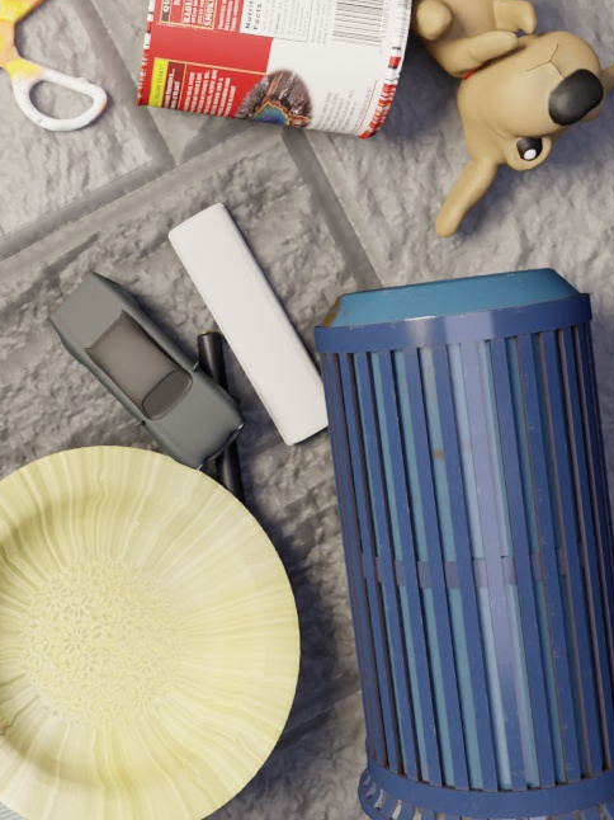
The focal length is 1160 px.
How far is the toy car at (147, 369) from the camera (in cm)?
58.8
